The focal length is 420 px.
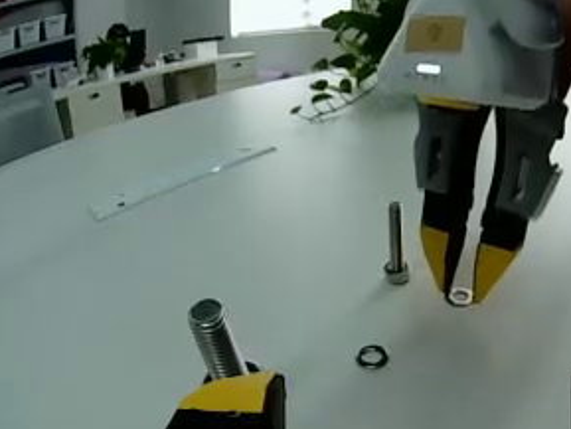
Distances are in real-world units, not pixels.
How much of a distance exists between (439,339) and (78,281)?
1.038ft

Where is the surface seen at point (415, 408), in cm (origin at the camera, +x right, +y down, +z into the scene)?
(6.2, 10.2, 19.5)

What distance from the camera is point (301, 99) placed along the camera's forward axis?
3.335ft

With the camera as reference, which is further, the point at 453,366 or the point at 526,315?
the point at 526,315

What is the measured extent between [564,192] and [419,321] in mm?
278

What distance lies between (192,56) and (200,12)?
189.8 cm

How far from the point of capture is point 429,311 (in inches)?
10.31

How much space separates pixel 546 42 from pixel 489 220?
11.3 centimetres

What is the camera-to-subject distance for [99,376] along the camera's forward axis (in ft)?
0.811

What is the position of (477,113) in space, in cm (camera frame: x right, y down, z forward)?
(10.4, -5.6, 20.8)

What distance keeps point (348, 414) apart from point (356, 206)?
0.257m

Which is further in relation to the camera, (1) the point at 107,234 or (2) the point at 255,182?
(2) the point at 255,182

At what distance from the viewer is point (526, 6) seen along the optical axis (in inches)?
4.55

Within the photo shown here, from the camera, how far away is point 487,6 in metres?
0.128

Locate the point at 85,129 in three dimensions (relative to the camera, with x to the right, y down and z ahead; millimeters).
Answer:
(-1424, -542, 2635)

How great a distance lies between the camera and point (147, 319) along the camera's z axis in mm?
298

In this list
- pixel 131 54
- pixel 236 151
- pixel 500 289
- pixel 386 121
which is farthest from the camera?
pixel 131 54

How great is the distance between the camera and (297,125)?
778mm

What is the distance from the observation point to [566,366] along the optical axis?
189 millimetres

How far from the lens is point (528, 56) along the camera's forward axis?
136mm

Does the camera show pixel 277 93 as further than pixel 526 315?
Yes

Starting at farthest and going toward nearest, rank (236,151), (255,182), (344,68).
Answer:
(344,68)
(236,151)
(255,182)

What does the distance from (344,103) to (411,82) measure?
787 millimetres
